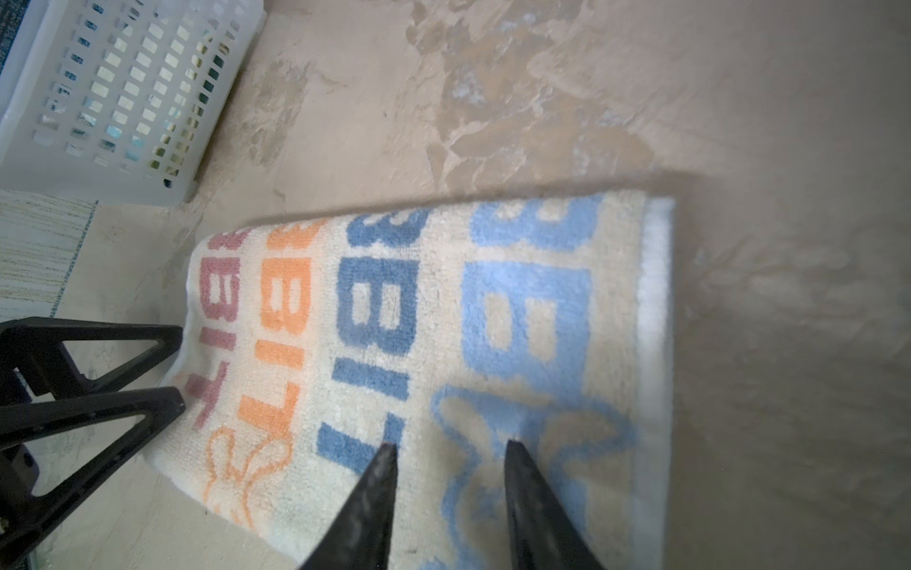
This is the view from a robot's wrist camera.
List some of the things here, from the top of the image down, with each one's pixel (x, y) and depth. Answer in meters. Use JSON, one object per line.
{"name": "white plastic basket", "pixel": [117, 100], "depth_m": 0.222}
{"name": "white towel", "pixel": [449, 335], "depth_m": 0.111}

